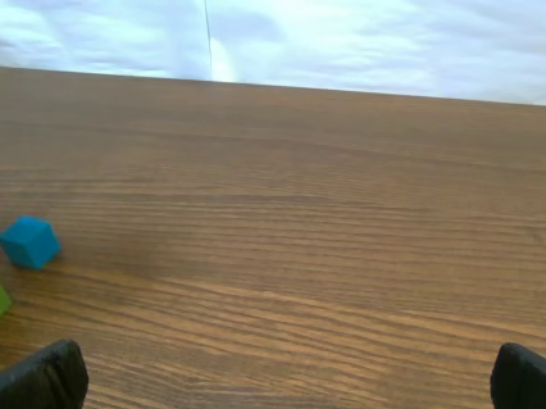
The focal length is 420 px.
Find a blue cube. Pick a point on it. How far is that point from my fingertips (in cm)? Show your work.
Where the fingertips would meet: at (286, 364), depth ~ 9.9 cm
Blue cube: at (28, 242), depth ~ 30.3 cm
Forward = object depth - fingertip depth = 30.3 - 9.9 = 20.4 cm
Right of the fingertips ~ -18.6 cm
Down from the fingertips ~ -2.5 cm
Distance = sqrt(forward**2 + right**2 + down**2) = sqrt(20.4**2 + (-18.6)**2 + (-2.5)**2) = 27.7 cm
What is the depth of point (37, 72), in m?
0.627
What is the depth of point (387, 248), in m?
0.335
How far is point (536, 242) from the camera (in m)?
0.339
